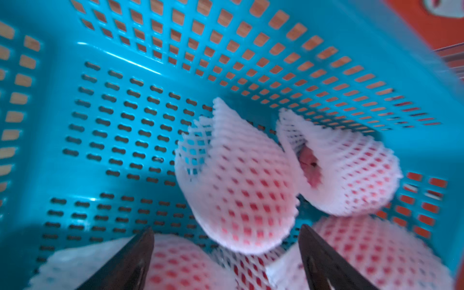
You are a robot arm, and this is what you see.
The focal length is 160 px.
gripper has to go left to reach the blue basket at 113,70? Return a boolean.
true
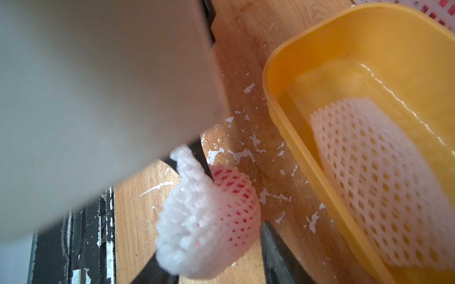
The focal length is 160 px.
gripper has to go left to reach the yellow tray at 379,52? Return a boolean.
false
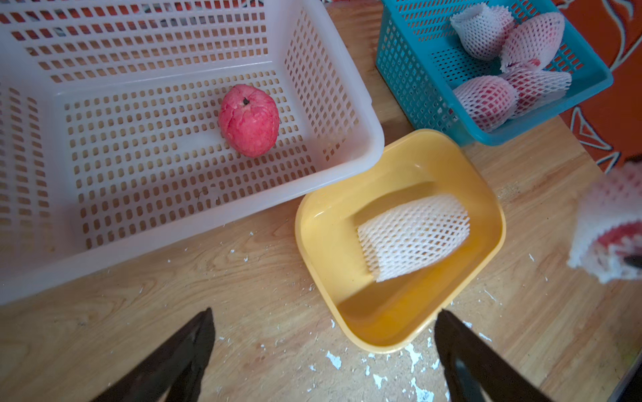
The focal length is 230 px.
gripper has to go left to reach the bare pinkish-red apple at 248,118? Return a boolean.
true
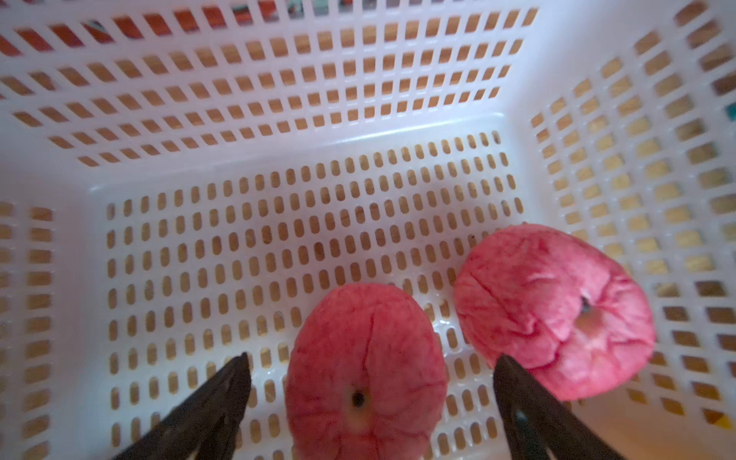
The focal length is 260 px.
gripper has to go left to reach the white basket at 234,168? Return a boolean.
true
